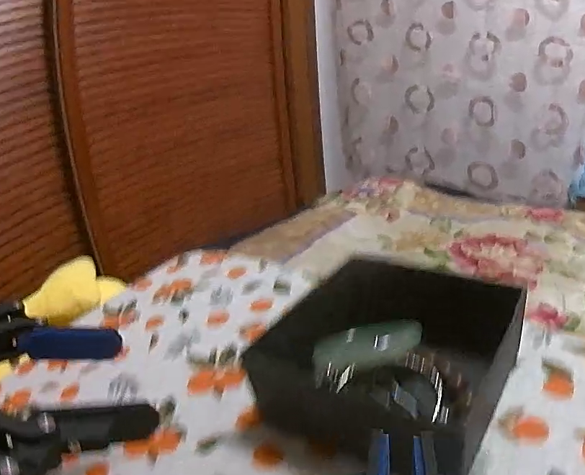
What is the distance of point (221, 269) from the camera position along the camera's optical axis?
47.9cm

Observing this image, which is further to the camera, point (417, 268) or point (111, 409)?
point (417, 268)

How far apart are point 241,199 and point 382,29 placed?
1.33 metres

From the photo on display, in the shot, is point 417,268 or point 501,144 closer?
point 417,268

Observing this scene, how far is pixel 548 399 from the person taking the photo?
226 millimetres

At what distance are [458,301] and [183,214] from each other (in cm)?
97.9

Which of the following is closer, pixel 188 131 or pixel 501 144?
pixel 188 131

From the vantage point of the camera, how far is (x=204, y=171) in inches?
47.30

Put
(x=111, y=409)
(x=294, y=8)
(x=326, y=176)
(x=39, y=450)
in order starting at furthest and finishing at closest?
(x=326, y=176) > (x=294, y=8) > (x=111, y=409) > (x=39, y=450)

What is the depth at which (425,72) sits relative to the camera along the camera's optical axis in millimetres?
2021

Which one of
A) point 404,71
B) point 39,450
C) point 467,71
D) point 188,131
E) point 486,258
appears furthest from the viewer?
point 404,71

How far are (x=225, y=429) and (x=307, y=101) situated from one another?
7.161ft

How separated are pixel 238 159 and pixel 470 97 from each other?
1.24 m

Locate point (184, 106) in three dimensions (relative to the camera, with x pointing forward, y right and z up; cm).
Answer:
(111.1, -29.3, 34.8)

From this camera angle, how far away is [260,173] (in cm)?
138.1

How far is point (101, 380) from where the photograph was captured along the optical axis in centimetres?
33.7

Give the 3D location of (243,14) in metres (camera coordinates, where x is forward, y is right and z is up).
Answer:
(1.203, -0.177, 0.664)

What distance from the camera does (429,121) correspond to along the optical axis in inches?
82.69

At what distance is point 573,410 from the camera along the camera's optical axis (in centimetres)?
21.1

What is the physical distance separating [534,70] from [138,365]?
6.529 feet

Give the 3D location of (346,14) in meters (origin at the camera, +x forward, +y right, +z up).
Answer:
(2.156, 0.209, 1.200)

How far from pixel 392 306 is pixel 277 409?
118 millimetres

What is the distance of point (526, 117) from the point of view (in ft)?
5.88
